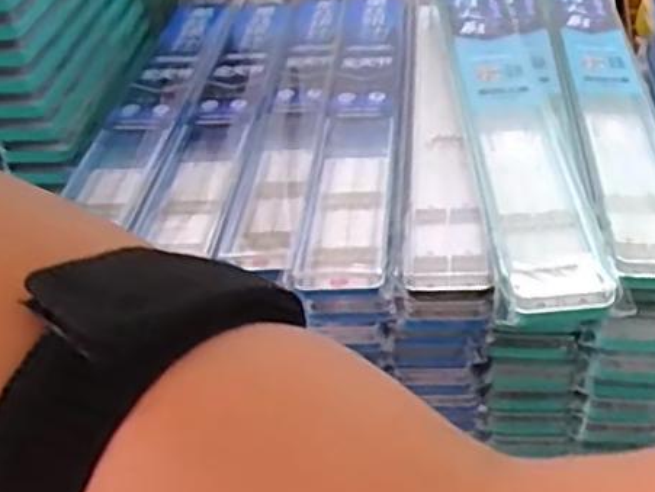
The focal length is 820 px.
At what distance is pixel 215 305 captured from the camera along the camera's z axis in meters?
0.138

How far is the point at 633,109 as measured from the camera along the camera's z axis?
61.2cm

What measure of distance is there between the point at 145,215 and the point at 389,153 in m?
0.184

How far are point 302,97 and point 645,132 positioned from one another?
0.281 meters

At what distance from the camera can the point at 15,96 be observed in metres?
0.718

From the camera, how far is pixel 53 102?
719 mm

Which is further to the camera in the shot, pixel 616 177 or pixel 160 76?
pixel 160 76

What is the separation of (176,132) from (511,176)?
0.292 metres

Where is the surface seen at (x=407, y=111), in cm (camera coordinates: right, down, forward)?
(6.4, -10.6, 64.3)

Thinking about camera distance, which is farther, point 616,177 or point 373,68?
point 373,68

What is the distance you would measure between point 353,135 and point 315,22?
0.244 m

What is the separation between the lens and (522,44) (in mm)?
665

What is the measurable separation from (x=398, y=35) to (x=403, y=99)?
4.84 inches

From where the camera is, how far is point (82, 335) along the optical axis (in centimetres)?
12.8

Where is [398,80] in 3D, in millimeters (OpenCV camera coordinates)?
(60, -137, 677)

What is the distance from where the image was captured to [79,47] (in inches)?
30.43

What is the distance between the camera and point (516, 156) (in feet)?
1.796

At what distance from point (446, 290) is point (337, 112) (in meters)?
0.215

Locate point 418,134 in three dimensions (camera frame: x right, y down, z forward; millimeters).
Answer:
(71, -86, 626)

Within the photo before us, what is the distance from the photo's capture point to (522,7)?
76.1cm

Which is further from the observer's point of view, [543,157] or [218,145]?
[218,145]

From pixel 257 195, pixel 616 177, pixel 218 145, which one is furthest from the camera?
pixel 218 145

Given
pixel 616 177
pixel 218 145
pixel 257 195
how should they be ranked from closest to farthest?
pixel 616 177, pixel 257 195, pixel 218 145
